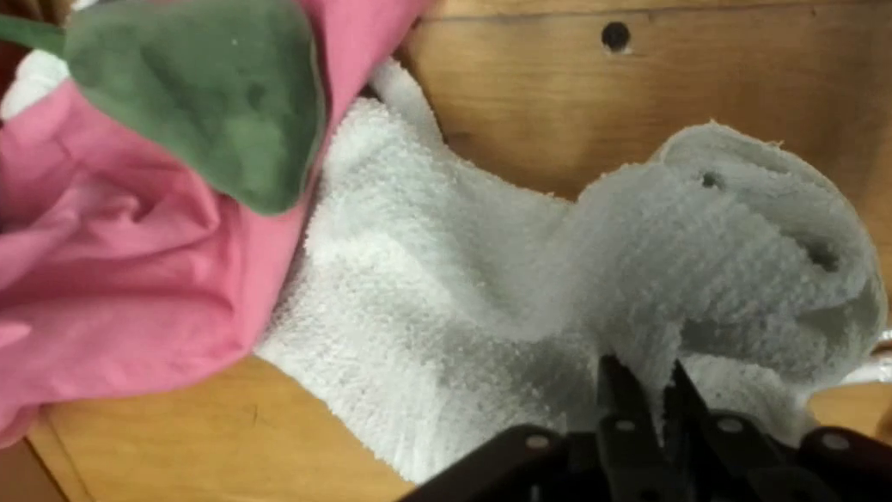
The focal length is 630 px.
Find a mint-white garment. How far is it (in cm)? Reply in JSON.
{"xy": [485, 359], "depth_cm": 17.4}
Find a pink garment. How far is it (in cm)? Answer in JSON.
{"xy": [133, 267], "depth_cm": 24.7}
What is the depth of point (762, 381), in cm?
15.7
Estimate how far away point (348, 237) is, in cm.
20.3
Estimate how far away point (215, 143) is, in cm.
19.0
